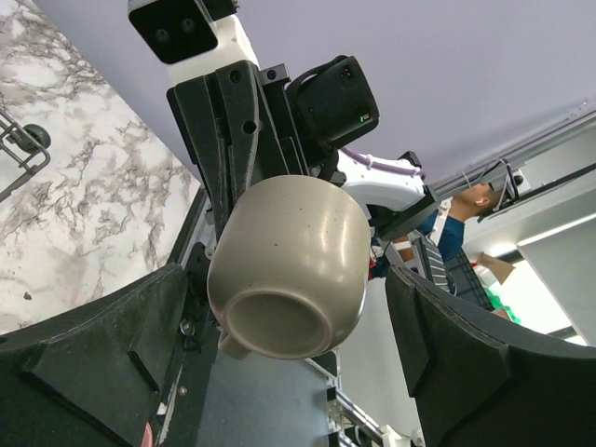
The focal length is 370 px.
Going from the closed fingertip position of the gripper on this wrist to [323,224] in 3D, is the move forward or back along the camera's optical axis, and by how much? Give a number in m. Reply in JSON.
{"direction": "back", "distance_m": 0.018}

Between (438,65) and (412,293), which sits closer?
(412,293)

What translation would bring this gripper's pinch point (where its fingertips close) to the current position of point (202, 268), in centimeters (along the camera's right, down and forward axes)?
(-17.1, 5.4, 50.9)

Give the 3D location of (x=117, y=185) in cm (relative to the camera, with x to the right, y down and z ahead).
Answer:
(-30.7, -7.1, 60.7)

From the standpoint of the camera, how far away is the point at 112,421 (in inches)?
3.62

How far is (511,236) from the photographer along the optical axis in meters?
2.878

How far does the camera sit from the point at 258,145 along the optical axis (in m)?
0.232

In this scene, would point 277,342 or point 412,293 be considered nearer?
point 412,293

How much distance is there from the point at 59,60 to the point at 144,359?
2.308 feet

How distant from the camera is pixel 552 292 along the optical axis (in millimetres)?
2524

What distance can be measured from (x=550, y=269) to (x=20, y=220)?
3100mm

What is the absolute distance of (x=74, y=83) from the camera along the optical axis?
2.046 ft

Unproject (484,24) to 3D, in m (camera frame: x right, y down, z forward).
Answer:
(0.337, -0.373, 0.663)

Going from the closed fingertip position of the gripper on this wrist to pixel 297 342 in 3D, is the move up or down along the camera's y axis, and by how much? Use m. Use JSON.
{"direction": "down", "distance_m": 0.023}

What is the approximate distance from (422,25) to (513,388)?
2.467ft

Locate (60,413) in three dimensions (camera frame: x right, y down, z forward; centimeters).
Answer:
(-4.8, 3.7, 7.2)

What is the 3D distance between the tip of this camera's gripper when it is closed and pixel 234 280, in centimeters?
3.1

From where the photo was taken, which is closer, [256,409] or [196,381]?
[196,381]

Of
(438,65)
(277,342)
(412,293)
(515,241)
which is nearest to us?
(412,293)

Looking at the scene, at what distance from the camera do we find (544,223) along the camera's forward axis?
280.2cm

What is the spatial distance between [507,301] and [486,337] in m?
3.035

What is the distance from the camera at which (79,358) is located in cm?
7.8

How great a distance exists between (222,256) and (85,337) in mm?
54

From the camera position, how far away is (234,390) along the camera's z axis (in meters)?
0.626

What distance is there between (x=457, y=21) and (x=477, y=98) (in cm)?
15.6

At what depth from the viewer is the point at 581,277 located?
8.157 ft

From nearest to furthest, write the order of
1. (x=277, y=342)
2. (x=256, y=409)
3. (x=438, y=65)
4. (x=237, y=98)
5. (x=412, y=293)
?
(x=412, y=293), (x=277, y=342), (x=237, y=98), (x=256, y=409), (x=438, y=65)
